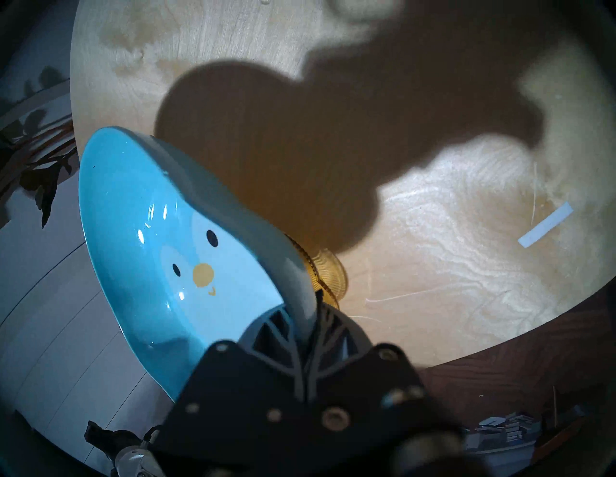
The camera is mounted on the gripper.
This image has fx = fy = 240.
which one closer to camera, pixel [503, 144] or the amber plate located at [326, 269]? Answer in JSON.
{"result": "pixel [503, 144]"}
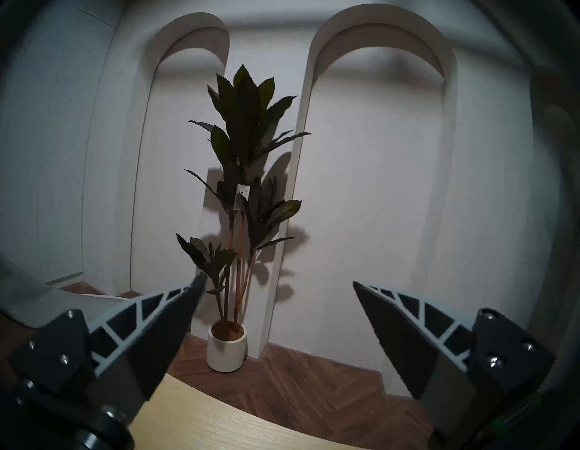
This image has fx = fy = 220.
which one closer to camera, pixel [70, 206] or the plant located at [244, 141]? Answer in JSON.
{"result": "plant located at [244, 141]"}
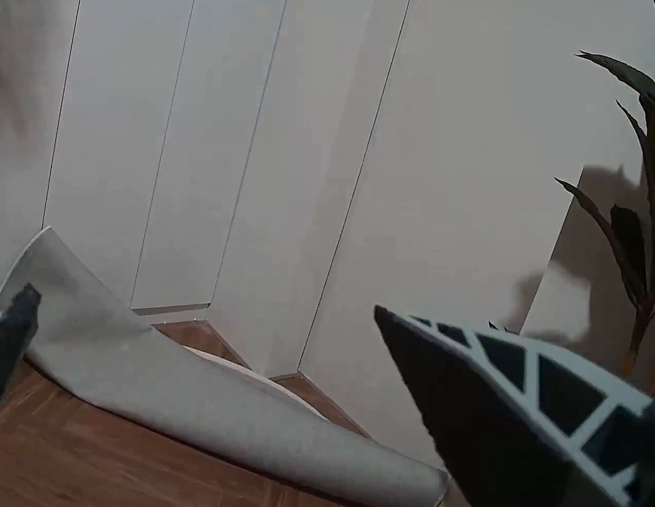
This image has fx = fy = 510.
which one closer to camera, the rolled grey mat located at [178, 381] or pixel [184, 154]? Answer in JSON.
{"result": "rolled grey mat located at [178, 381]"}
